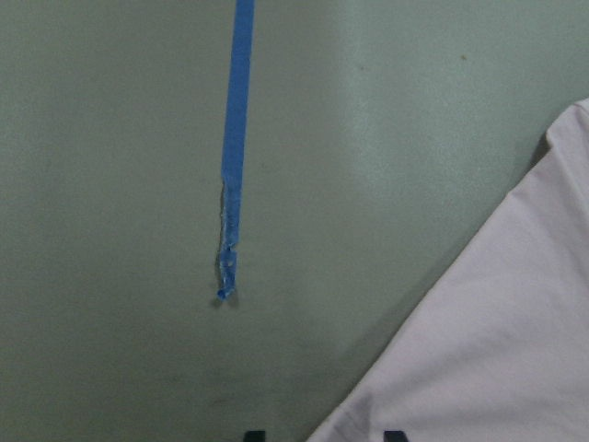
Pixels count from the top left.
Prompt: So how far is the surface at (272, 70) from the surface at (479, 401)? (in cm) Return JSON.
Response: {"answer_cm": 18.1}

Prompt: Not the pixel distance, the real one: how far is the surface at (494, 426) from the surface at (361, 325)? (in cm) Return JSON.
Response: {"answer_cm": 6.7}

Prompt: distance camera the surface at (494, 426)
(in cm) Return JSON.
Response: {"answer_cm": 17.5}

